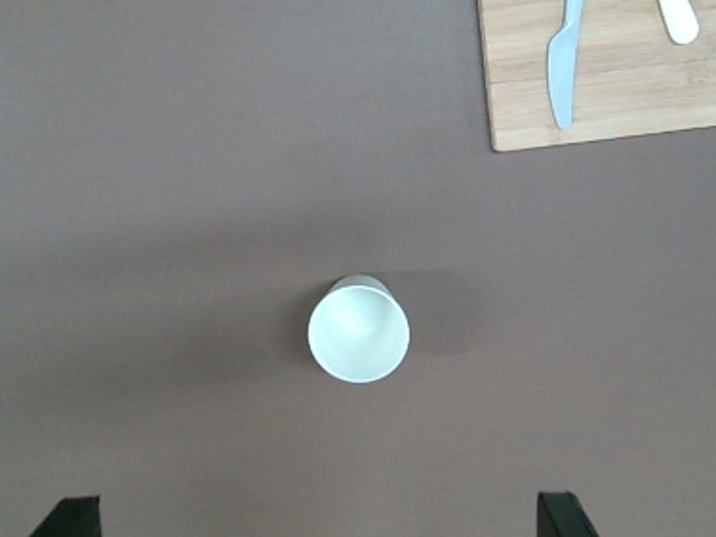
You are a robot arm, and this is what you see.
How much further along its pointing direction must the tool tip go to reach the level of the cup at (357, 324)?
402 mm
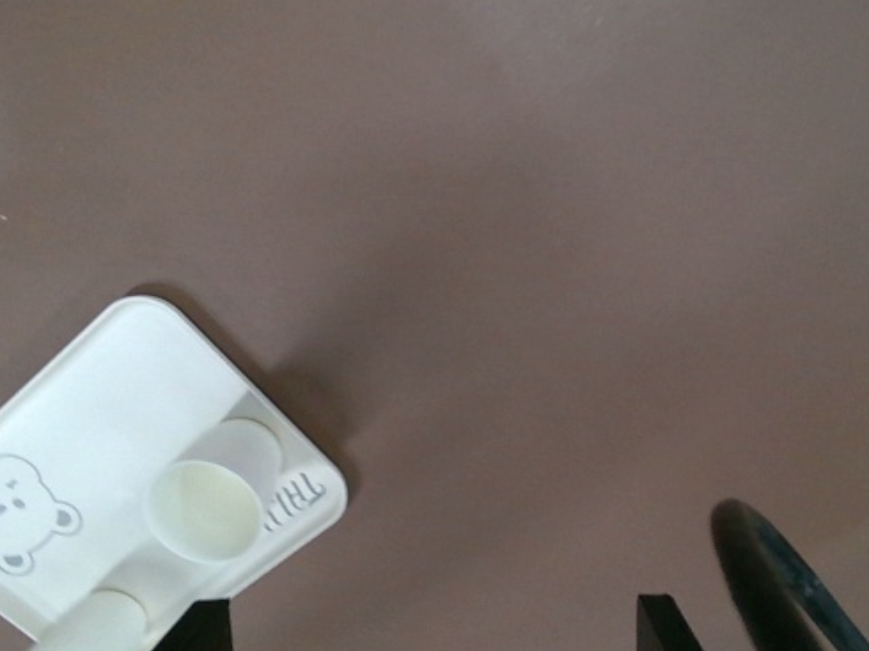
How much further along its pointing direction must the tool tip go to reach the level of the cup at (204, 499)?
269 mm
